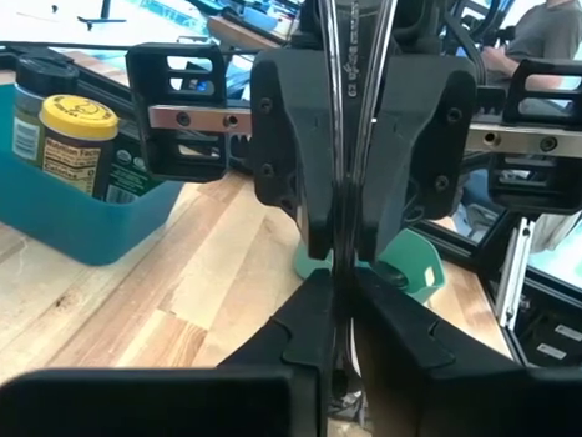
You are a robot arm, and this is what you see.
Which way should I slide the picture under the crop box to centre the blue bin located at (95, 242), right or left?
right
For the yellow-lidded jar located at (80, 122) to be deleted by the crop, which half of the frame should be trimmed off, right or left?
left
